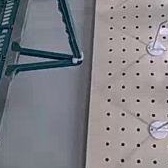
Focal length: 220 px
Find the distance between the crate at [9, 64] and the point at [77, 91].
A. 28.0 cm
B. 17.5 cm
Answer: B
How far off is the crate at [9, 64] from whoever took this picture?
A. 57.6 cm
B. 35.6 cm
C. 21.9 cm
D. 13.5 cm
Answer: B
In this picture, how far from the camera is the point at [68, 115]?
A. 46.8 cm
B. 22.4 cm
Answer: A
